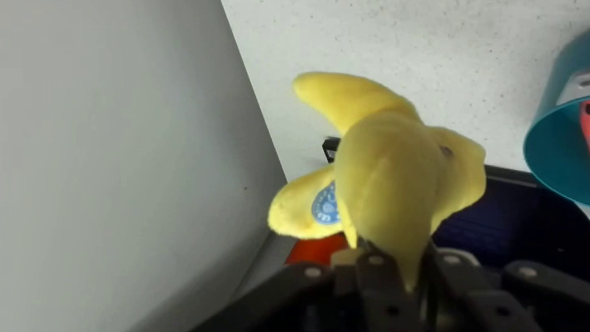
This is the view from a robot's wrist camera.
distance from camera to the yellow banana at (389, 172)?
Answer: The yellow banana at (389, 172) sits about 14.6 centimeters away.
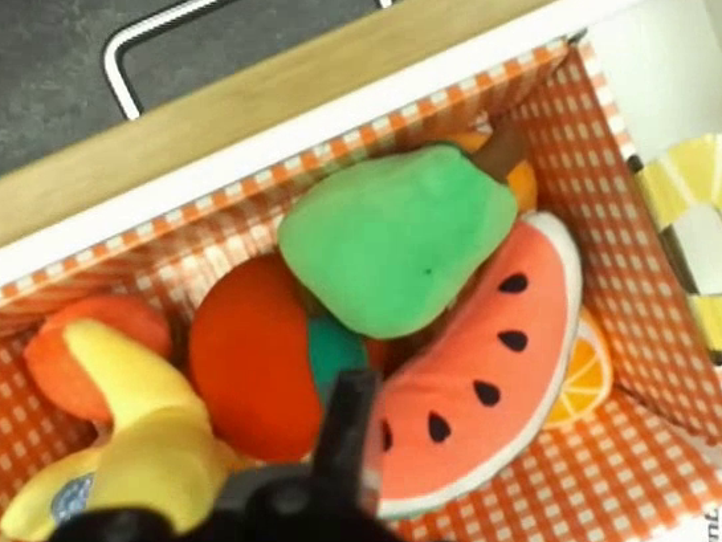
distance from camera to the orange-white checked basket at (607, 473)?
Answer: The orange-white checked basket at (607, 473) sits about 38.5 centimeters away.
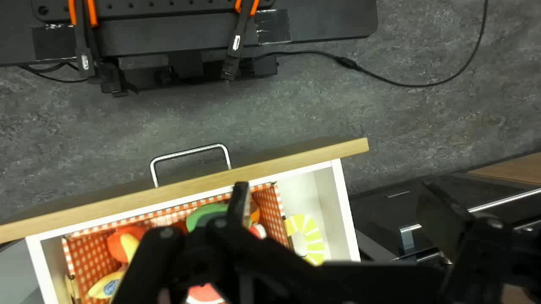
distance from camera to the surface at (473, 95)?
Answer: The surface at (473, 95) sits about 135.0 centimeters away.
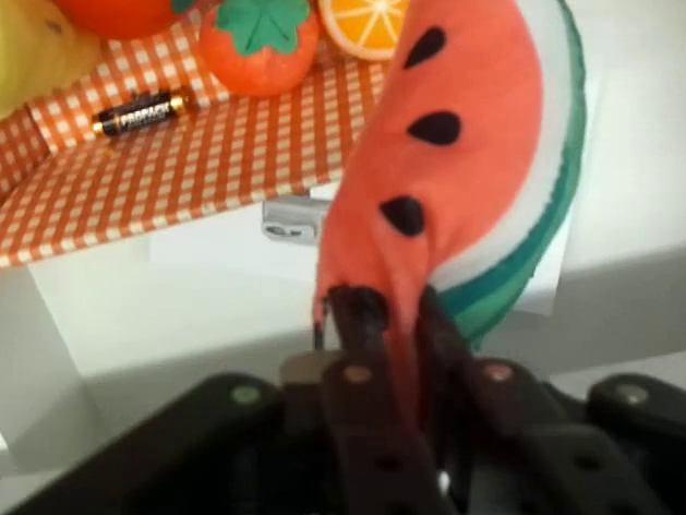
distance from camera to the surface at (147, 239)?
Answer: The surface at (147, 239) sits about 43.9 centimeters away.
